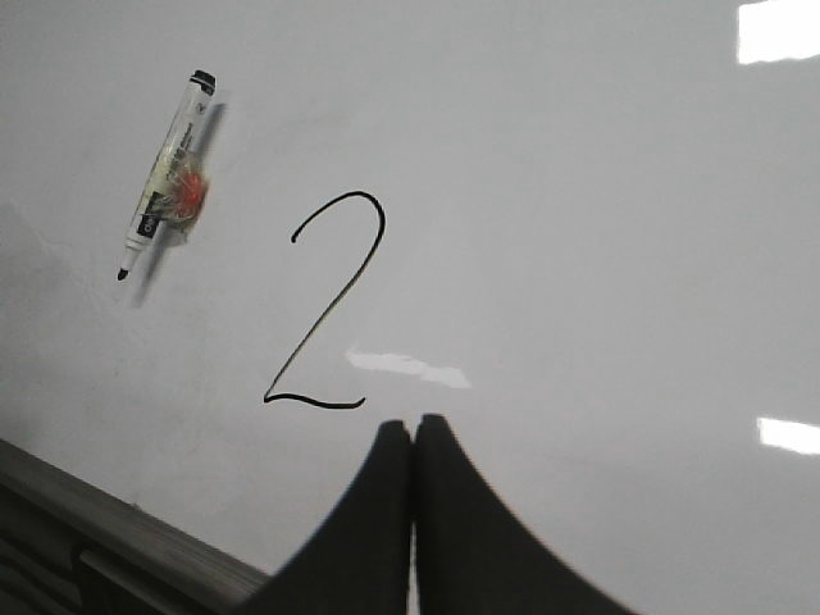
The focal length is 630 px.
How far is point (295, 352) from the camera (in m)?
0.329
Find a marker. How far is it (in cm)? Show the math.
Pixel: (197, 95)
Opposite edges: (120, 280), (207, 73)
Size in pixels = sqrt((207 - 120)^2 + (280 - 73)^2) = 225 px
True size: about 14.1 cm
Distance from the camera = focal length * true size / size in pixels = 630 * 14.1 / 225 = 39.5 cm
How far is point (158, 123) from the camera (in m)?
0.452
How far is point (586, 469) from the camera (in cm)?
23.7
